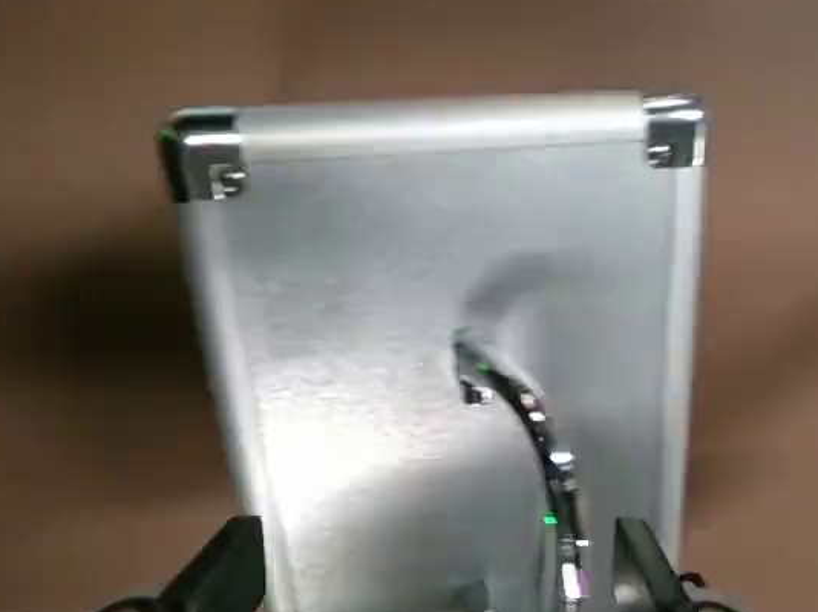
- the metal handle near (x=561, y=524) approach depth from the jaw tips (centimetres): 0.9
- lateral correction for the metal handle near (x=561, y=524): right
